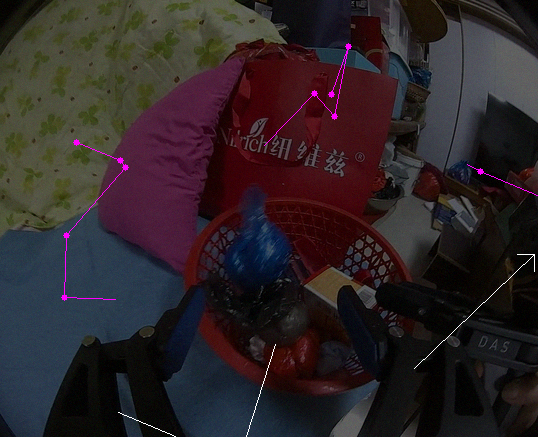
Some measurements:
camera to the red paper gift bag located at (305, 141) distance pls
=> 0.306 m or so.
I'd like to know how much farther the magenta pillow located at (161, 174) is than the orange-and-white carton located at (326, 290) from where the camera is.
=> Around 0.093 m deeper.
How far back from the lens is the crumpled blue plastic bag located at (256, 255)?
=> Estimated at 0.183 m.
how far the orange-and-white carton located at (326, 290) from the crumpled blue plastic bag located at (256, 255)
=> That's roughly 0.088 m.
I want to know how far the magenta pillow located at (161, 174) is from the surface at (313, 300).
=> I get 0.282 m.
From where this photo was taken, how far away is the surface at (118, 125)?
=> Roughly 0.651 m.
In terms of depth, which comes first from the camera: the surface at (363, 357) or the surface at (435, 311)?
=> Pretty sure it's the surface at (363, 357).
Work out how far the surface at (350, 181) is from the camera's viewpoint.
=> It's about 0.304 m away.
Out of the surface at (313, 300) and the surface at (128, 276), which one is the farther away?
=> Probably the surface at (128, 276).
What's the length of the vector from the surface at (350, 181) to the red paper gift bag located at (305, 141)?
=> Around 0.089 m.
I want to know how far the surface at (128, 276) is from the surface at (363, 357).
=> It comes to 0.384 m.
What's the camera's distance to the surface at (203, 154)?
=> It's 0.331 m away.
